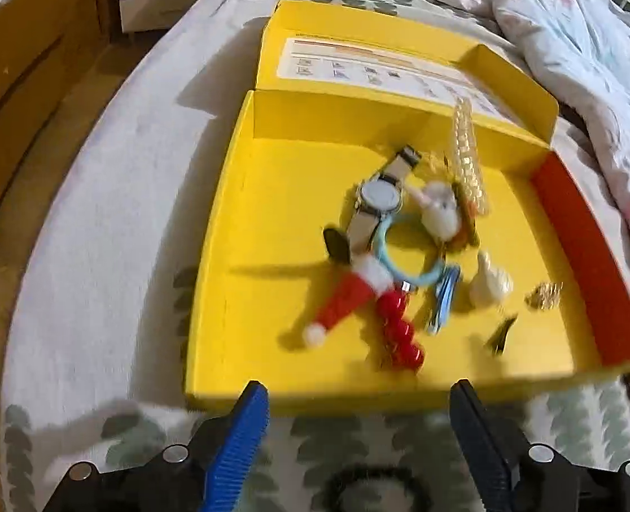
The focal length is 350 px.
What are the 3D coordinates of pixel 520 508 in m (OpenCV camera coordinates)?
(0.043, 0.053, 0.050)

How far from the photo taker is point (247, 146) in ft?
0.936

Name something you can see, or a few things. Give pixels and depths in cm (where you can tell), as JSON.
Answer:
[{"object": "blue ring", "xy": [407, 252]}, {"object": "yellow box", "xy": [237, 280], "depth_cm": 23.3}, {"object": "black bead bracelet", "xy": [377, 506]}, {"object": "rumpled duvet", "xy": [605, 42]}, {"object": "watch", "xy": [379, 195], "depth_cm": 27.7}, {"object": "pearl band", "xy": [467, 155]}]

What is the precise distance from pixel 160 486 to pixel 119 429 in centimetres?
14.8

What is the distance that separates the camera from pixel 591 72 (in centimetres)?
60.8

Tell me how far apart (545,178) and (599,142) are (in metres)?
0.227

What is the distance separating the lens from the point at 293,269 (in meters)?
0.242

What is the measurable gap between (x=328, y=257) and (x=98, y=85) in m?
1.306

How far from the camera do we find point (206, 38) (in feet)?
1.378

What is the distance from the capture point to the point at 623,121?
38.0cm

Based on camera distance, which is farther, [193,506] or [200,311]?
[200,311]

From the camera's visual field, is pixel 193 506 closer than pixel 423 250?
Yes

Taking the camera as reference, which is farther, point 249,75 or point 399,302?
point 249,75

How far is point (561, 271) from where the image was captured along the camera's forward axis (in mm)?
274

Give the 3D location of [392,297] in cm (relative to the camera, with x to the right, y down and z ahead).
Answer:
(4.9, 2.6, 21.7)

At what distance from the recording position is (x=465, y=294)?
243 mm

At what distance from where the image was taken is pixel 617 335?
21.1cm

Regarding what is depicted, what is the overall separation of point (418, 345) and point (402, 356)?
12 millimetres
